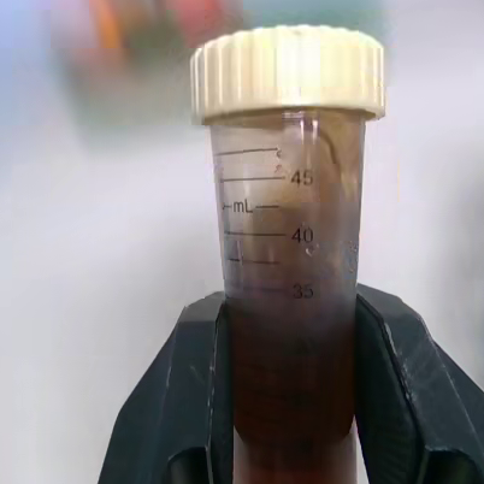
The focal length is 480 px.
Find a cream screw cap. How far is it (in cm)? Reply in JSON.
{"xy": [304, 66], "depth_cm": 6.9}
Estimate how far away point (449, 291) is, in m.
0.216
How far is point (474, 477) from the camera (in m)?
0.055
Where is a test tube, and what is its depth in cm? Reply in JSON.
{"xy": [287, 96], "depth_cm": 7.0}
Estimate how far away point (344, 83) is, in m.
0.071
